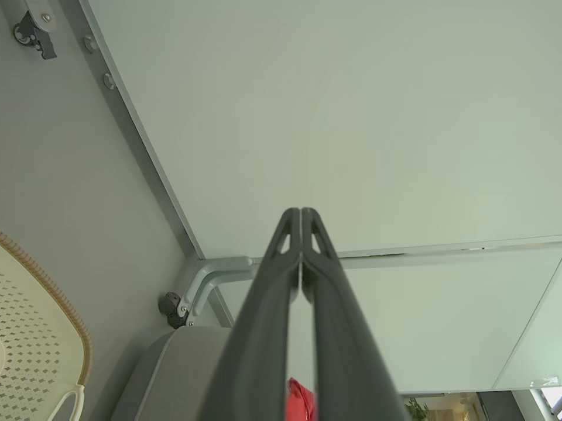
distance from the surface at 494,256 to the surface at 386,49	0.697m
viewer distance to the surface at 386,49	0.553m
which farther the surface at 39,239 or the surface at 497,166	the surface at 497,166
closer to camera (the surface at 401,302 vs the surface at 182,164)	the surface at 182,164
the surface at 194,253 camera distance	1.062m
the surface at 494,256 distance from viewpoint	0.837m
distance the surface at 401,302 to the surface at 182,164	0.860m
